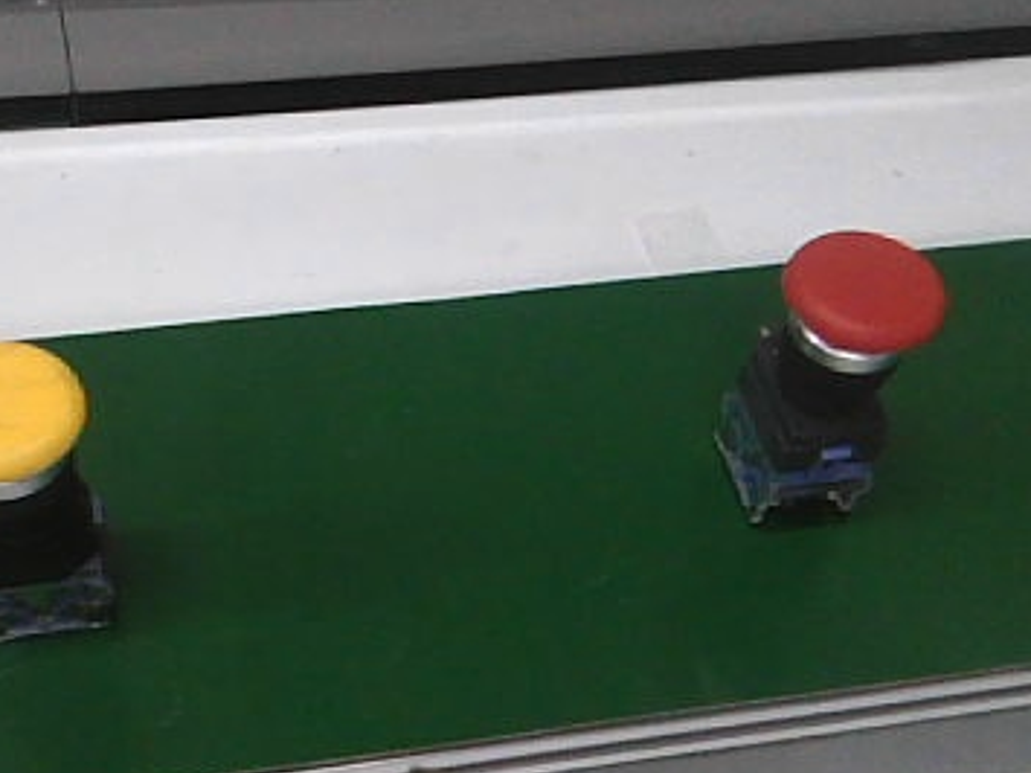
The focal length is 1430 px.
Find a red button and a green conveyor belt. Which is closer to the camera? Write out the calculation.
Red button: pixel (866, 294), depth ≈ 34.0 cm
Green conveyor belt: pixel (439, 521), depth ≈ 38.6 cm
Depths: 34.0 < 38.6
Closer: red button
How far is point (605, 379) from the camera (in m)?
0.42
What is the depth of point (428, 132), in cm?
58.6
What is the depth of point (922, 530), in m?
0.39
